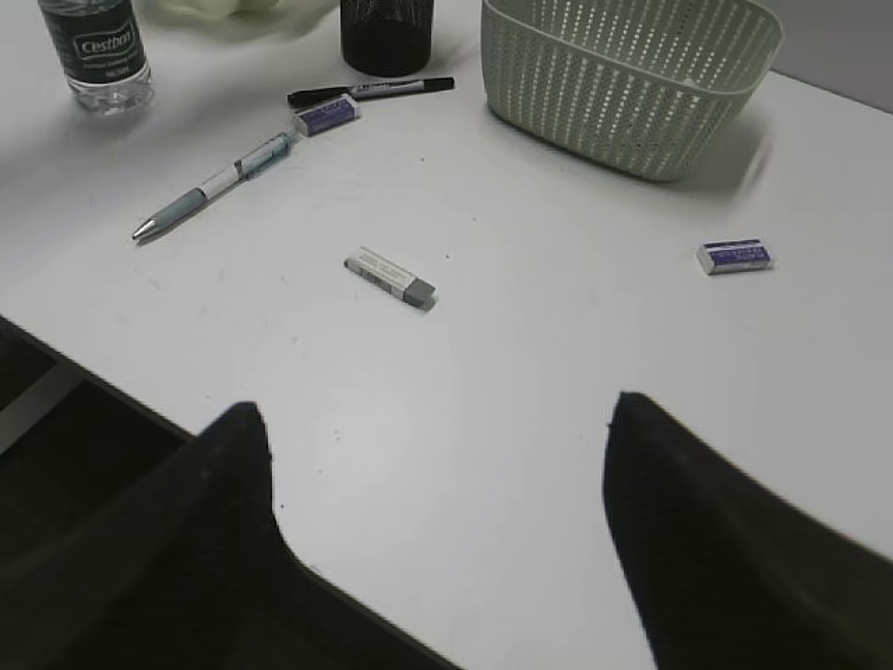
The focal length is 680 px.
If a plan requires the blue-and-white eraser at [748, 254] to be left of the gripper in the camera view, is that requirement met? Answer: No
To push the blue-and-white eraser off the farther of the photo's left and right edges, which side of it do I poke, right or left? Answer: Right
